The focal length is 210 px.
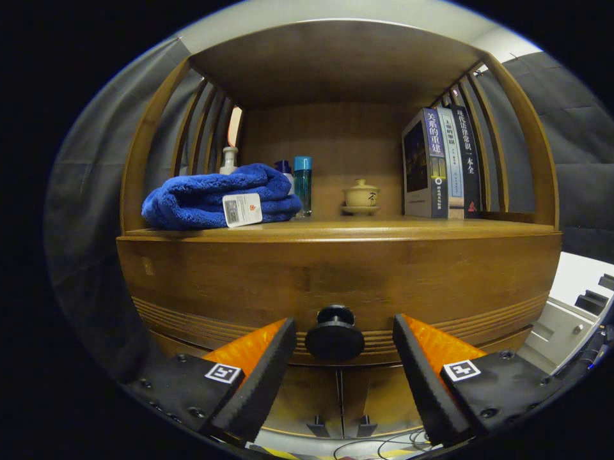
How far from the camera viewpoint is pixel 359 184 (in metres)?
0.443

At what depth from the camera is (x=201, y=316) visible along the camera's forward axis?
0.599 ft

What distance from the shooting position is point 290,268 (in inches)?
6.34

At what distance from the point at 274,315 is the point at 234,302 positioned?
40 mm

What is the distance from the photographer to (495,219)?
24.4 cm

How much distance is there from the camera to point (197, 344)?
18.9cm

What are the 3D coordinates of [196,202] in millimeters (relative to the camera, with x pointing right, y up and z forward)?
(-112, 31, 187)

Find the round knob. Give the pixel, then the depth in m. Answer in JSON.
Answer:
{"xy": [334, 333], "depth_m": 0.120}

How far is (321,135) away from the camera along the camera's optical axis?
1.730ft

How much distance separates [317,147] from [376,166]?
0.169 meters

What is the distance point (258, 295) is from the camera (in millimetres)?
168

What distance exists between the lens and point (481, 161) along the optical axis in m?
0.269

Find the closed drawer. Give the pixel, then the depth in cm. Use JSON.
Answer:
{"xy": [340, 281], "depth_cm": 15.5}

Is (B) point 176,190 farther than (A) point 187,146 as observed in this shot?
No

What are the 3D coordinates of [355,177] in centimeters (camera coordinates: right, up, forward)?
(12.3, 15.7, 52.0)

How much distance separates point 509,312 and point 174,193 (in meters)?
0.369

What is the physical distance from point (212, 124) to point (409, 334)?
53.6 cm

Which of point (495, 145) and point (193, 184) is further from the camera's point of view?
point (495, 145)

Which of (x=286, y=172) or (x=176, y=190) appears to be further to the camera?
(x=286, y=172)
